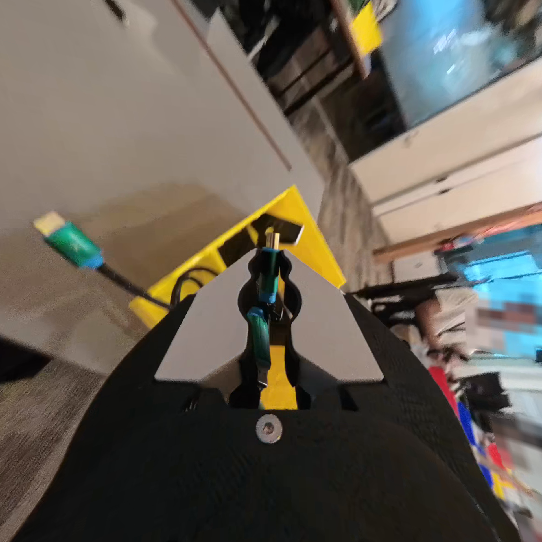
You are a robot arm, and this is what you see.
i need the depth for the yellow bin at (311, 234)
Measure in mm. 419
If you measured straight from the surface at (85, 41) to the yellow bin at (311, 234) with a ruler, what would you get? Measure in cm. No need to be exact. 40
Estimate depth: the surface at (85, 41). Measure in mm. 284
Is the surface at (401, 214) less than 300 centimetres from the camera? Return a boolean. false
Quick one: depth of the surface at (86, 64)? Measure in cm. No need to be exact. 28
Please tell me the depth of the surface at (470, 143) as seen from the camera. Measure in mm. 3304
